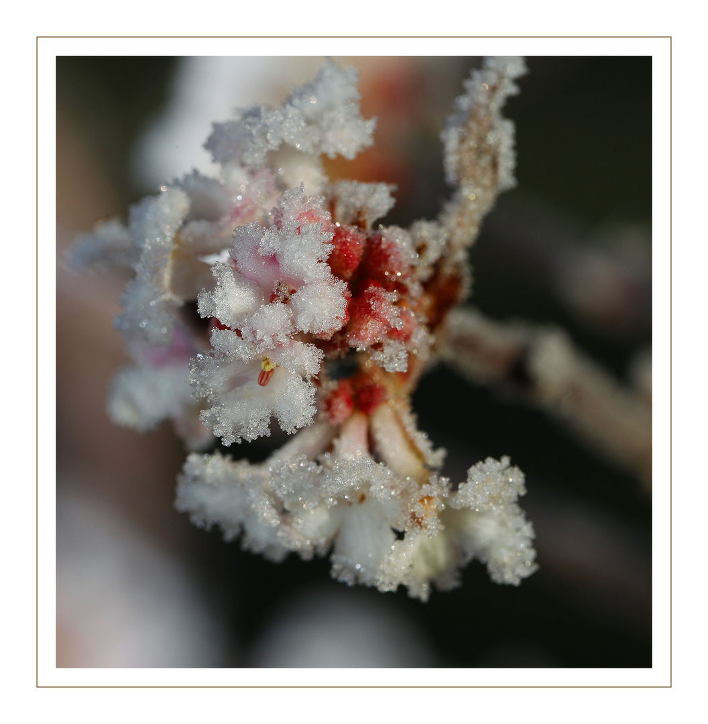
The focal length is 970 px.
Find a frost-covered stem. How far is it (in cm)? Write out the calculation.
Location: (479, 152)
Opposite edges: (456, 263), (498, 57)
Apparent size = √((498 − 456)² + (263 − 57)²) = 210 px
Physical size ≈ 1.8 cm
Distance from the camera = focal length × physical size ÷ apparent size = 970 × 1.8 ÷ 210 = 8.3 cm
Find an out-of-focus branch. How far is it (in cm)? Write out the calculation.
Location: (555, 383)
Opposite edges: (448, 318), (651, 441)
Apparent size = √((651 − 448)² + (441 − 318)²) = 237 px
Physical size ≈ 2.4 cm
Distance from the camera = focal length × physical size ÷ apparent size = 970 × 2.4 ÷ 237 = 9.8 cm
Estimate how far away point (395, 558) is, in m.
0.08
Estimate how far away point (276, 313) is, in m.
0.07
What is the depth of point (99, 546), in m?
0.12
